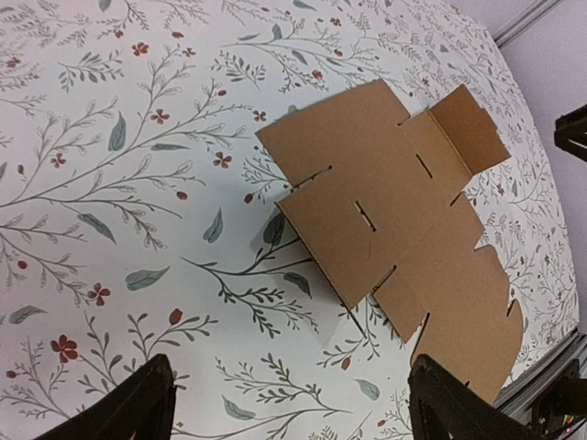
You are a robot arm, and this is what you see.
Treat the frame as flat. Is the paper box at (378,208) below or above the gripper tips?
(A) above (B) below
A

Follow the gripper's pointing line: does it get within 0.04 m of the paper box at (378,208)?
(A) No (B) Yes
A

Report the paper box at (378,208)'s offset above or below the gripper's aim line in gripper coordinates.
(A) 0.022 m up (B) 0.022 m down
B

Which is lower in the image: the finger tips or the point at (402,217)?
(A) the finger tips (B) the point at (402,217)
A

